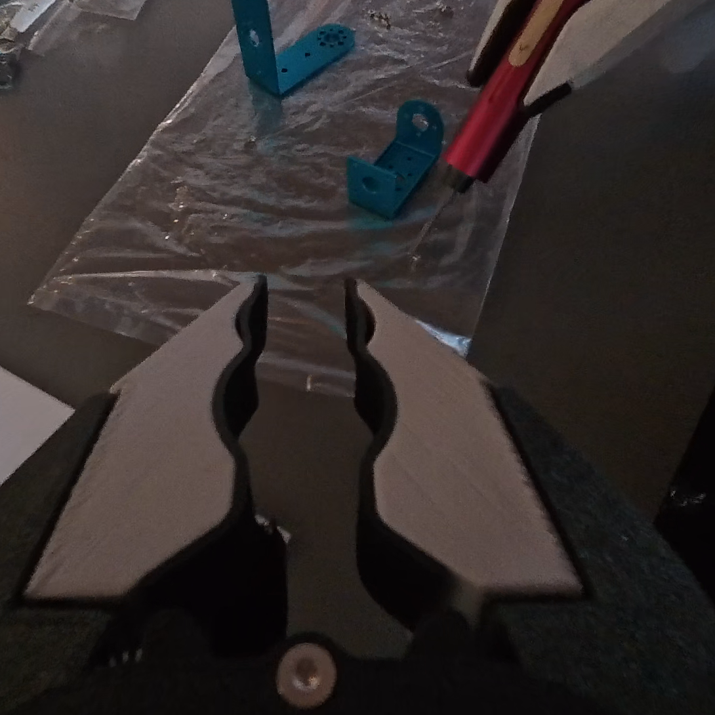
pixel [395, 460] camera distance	3 inches
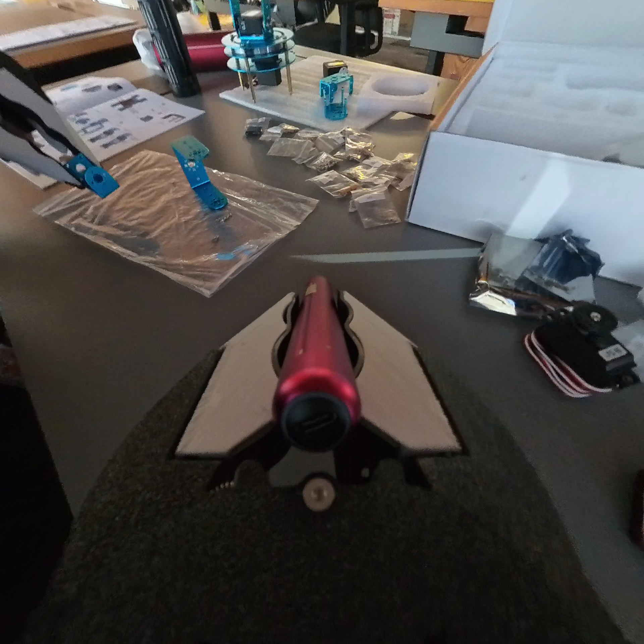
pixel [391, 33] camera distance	133 inches
